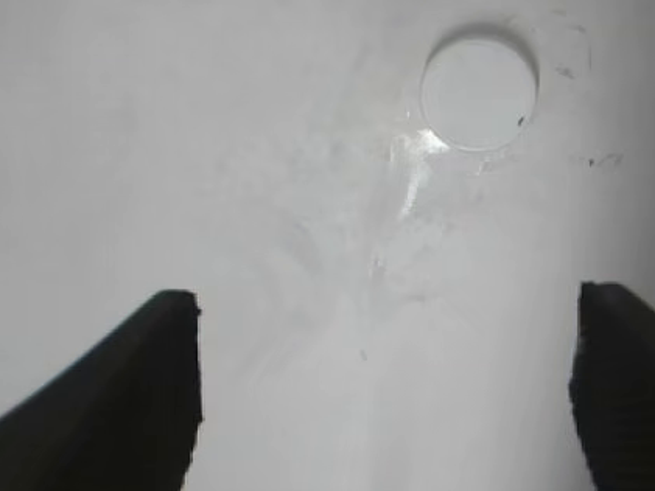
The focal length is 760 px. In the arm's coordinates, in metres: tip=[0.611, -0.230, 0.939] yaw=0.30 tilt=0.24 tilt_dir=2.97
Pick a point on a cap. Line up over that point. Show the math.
Cap: pixel (479, 95)
Where the gripper would land: (472, 126)
Offset right in the picture ≈ 0.002 m
Offset up in the picture ≈ 0.011 m
Picture right, in the arm's axes = (cos(yaw), sin(yaw)) = (cos(0.30), sin(0.30)) = (0.955, 0.296)
Picture up, in the arm's axes = (-sin(yaw), cos(yaw)) = (-0.296, 0.955)
Move = offset right × picture right + offset up × picture up = 0.002 × (0.955, 0.296) + 0.011 × (-0.296, 0.955) = (-0.001, 0.011) m
New position = tip + move = (0.611, -0.230) + (-0.001, 0.011) = (0.610, -0.219) m
Length of the move = √((-0.001)² + 0.011²) = 0.011 m
Lined up to begin with (within 0.02 m)? 0.011 < 0.02, so yes
